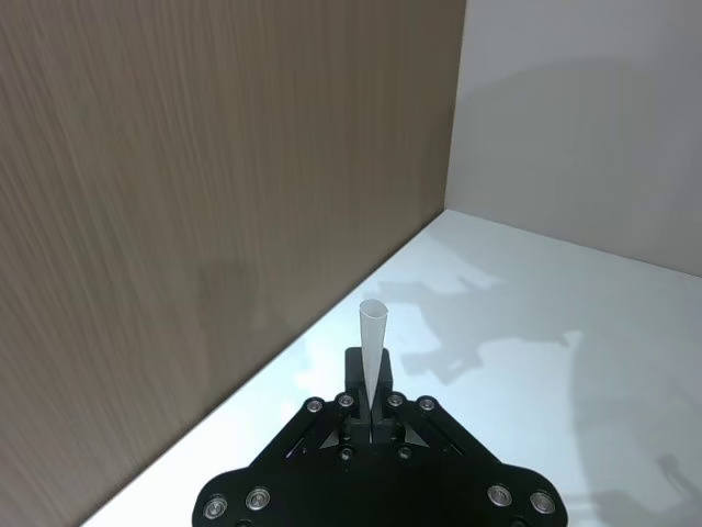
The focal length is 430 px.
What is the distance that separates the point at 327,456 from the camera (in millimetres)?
136

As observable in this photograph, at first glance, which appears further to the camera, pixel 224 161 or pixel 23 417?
pixel 224 161

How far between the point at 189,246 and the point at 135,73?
0.129m

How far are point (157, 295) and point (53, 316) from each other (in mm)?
72

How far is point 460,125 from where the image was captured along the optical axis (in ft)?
2.236

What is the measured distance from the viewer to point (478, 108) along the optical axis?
0.652m

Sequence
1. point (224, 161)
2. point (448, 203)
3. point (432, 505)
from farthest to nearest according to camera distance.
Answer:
point (448, 203)
point (224, 161)
point (432, 505)

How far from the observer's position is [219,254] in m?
0.367

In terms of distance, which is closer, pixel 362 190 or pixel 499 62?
pixel 362 190

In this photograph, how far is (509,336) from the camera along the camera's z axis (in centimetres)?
51.6

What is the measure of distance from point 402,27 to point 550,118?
0.866 feet

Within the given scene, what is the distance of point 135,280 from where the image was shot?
308 millimetres

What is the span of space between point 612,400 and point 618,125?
1.169 ft

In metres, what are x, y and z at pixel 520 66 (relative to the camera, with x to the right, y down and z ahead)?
(0.235, -0.274, 0.590)

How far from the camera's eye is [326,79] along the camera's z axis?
0.404 metres

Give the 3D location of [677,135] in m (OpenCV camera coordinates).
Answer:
(0.410, -0.163, 0.534)

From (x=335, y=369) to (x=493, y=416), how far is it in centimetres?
17.0

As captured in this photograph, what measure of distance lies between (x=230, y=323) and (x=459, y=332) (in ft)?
0.896

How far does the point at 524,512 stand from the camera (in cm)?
11.5

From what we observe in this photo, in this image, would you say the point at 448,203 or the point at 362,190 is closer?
the point at 362,190

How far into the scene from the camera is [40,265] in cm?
25.2

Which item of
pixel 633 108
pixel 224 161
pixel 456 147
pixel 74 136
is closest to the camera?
pixel 74 136

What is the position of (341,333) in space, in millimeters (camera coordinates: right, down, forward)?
(-10, 82, 527)
